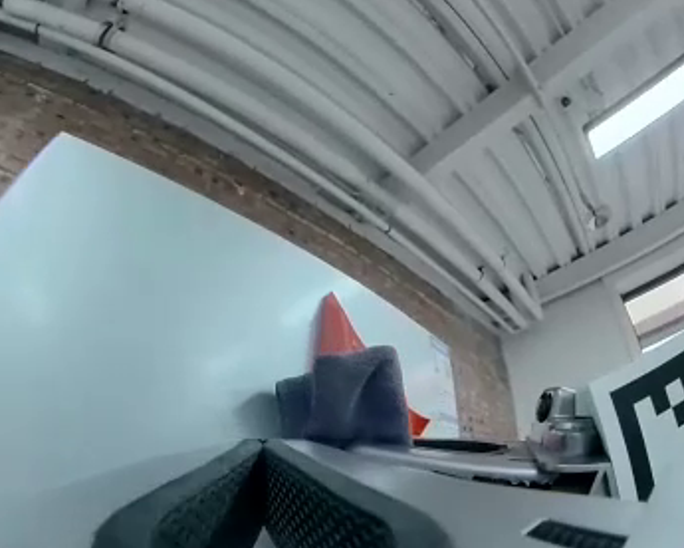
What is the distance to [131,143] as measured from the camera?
0.882 m

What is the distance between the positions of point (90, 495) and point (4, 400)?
6.2cm

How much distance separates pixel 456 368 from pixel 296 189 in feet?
4.753

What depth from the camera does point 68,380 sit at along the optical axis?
10.1cm

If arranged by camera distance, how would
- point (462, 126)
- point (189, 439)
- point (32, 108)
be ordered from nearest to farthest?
1. point (189, 439)
2. point (32, 108)
3. point (462, 126)

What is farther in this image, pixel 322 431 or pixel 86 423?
pixel 322 431

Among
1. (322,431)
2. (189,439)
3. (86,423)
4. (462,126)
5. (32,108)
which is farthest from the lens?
(462,126)

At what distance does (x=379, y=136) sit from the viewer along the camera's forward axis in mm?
1631

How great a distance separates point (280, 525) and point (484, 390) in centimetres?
240.1

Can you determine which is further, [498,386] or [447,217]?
[498,386]

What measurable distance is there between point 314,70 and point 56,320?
1.570 m

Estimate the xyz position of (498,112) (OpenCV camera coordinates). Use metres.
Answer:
(0.774, -0.758, 1.352)

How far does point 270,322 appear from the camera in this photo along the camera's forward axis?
0.694 ft

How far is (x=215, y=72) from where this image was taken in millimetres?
1170

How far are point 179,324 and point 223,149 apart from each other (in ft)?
4.226

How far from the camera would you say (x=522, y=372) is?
102.19 inches

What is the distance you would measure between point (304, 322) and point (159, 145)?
112.6cm

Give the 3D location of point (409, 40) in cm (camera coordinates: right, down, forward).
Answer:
(36.1, -105.6, 123.8)

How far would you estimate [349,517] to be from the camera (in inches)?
2.51

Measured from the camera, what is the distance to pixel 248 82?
126.4cm

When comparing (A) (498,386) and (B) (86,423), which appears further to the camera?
(A) (498,386)

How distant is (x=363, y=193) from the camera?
145.1 centimetres

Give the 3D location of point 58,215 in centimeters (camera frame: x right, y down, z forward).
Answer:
(-16.5, -3.9, 12.7)
